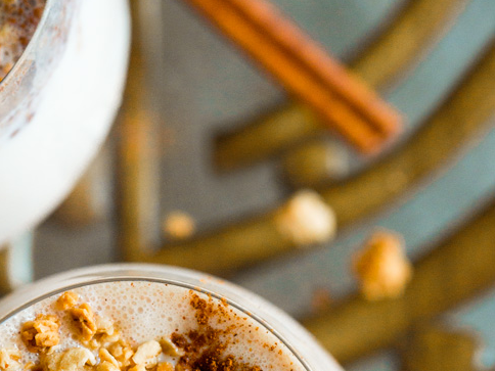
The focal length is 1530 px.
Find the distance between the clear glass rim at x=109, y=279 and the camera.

About 25.7 centimeters from the camera.

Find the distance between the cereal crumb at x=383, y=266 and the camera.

About 33.9 centimeters from the camera.

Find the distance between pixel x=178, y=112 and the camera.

About 34.5 centimeters from the camera.

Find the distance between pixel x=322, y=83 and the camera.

About 33.9 centimeters from the camera.

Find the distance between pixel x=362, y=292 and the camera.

About 34.1 centimeters from the camera.

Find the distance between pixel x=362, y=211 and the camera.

About 34.3 centimeters from the camera.

